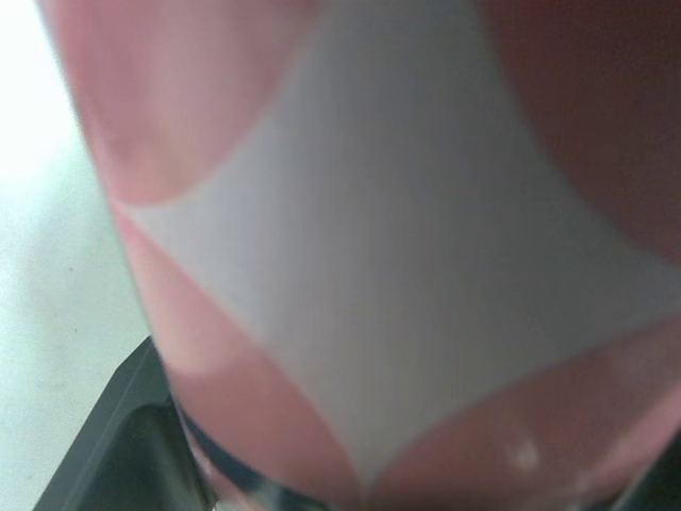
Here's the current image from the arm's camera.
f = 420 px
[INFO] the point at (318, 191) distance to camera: 5.7 centimeters
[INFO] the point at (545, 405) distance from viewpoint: 6.1 centimeters
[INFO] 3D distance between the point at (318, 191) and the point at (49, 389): 11.9 centimeters
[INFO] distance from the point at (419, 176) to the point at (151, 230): 4.5 centimeters
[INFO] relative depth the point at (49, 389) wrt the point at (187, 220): 6.1 centimeters
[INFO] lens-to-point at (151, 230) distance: 7.0 centimeters
